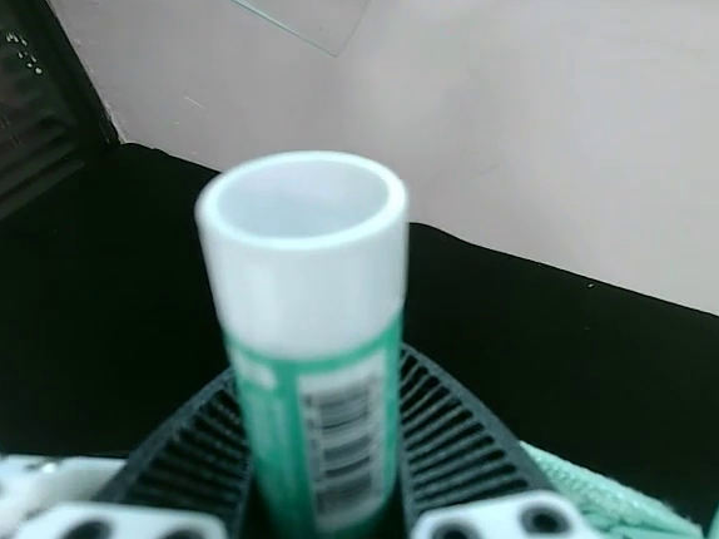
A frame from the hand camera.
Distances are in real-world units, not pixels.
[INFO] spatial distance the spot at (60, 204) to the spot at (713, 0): 55.2 centimeters
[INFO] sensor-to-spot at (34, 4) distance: 55.1 centimeters
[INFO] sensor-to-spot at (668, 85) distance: 30.9 centimeters
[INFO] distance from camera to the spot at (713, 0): 27.0 centimeters
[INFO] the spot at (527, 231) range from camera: 41.4 centimeters
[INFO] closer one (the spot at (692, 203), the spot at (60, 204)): the spot at (692, 203)
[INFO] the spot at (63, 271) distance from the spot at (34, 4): 27.6 centimeters
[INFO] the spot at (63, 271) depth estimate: 49.8 centimeters
